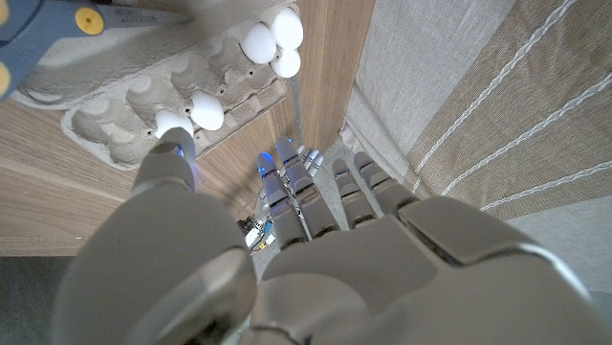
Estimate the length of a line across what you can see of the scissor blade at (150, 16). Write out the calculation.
Actual size ≈ 7.6 cm
Edge pixels: (102, 16), (188, 16)
Size in the image = 188 - 102 = 86 px
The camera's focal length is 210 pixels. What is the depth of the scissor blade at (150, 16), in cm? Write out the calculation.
Distance = focal length * actual size / size in the image = 210 * 7.6 / 86 = 18.6 cm
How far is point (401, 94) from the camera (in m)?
0.597
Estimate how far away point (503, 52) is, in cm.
37.4
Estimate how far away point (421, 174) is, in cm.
75.7
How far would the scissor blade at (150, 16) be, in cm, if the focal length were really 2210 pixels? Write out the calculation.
Distance = focal length * actual size / size in the image = 2210 * 7.6 / 86 = 195.3 cm
